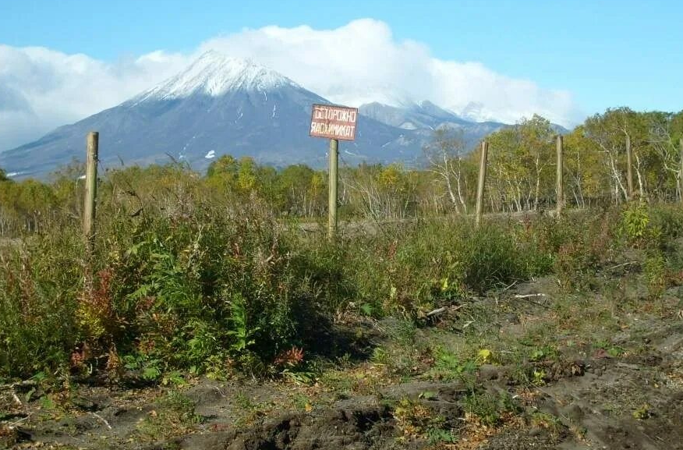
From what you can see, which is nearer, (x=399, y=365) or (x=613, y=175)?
(x=399, y=365)

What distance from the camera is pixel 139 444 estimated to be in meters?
5.04

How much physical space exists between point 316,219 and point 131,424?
4581mm

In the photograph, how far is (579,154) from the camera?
51.2m

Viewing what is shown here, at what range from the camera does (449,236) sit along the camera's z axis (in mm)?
9645

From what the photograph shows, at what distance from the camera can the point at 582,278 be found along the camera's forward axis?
10074 millimetres

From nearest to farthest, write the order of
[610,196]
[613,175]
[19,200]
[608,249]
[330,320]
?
[330,320]
[608,249]
[610,196]
[19,200]
[613,175]

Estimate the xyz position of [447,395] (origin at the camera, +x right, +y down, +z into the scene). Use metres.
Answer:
(0.83, 1.34, 5.98)

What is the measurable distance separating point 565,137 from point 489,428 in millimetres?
52894

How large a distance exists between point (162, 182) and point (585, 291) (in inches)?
215

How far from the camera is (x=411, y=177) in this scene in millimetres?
14826

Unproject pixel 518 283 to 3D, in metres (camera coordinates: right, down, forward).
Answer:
(2.32, 0.76, 9.93)

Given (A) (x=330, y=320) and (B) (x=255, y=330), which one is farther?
(A) (x=330, y=320)

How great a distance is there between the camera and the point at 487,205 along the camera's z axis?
12877mm

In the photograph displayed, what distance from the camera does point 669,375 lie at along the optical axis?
688cm

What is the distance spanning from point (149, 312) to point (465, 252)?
438 centimetres

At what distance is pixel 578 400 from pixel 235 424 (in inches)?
110

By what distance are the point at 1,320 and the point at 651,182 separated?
55773mm

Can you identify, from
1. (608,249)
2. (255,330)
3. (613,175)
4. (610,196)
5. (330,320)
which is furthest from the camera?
(613,175)

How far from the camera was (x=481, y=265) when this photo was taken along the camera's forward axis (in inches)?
381

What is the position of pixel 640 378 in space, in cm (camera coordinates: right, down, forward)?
(264, 135, 670)

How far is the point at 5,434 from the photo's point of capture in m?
5.04

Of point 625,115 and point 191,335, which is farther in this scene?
point 625,115
